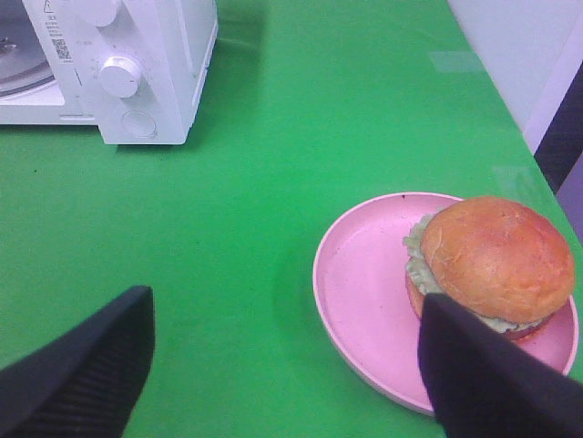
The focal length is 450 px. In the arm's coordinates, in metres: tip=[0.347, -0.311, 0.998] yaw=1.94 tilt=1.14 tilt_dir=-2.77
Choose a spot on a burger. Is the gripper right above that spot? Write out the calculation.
Burger: at (492, 259)
Spot straight below the gripper: below the picture
Offset right in the picture: about 0.142 m
Offset up in the picture: about 0.133 m
Picture right, in the arm's axes = (cos(yaw), sin(yaw)) = (cos(1.94), sin(1.94)) = (-0.361, 0.933)
Picture up, in the arm's axes = (-sin(yaw), cos(yaw)) = (-0.933, -0.361)
Move = offset right * picture right + offset up * picture up = 0.142 * (-0.361, 0.933) + 0.133 * (-0.933, -0.361) = (-0.175, 0.084) m
New position = tip + move = (0.347, -0.311) + (-0.175, 0.084) = (0.172, -0.227) m
Distance to move = sqrt((-0.175)^2 + 0.084^2) = 0.194 m
Lined up (within 0.02 m)? 0.194 >= 0.02, so no
